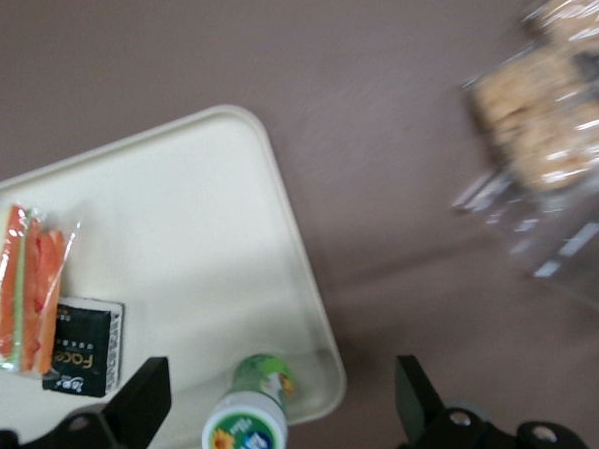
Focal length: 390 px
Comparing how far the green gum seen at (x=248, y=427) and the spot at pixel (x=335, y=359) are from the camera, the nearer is the green gum seen at (x=248, y=427).
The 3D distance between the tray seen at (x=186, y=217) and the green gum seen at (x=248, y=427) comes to 17 centimetres.
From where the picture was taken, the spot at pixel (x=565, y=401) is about 32 centimetres away.
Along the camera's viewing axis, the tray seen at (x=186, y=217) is 32 centimetres out.
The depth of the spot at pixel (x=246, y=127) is 31 centimetres.
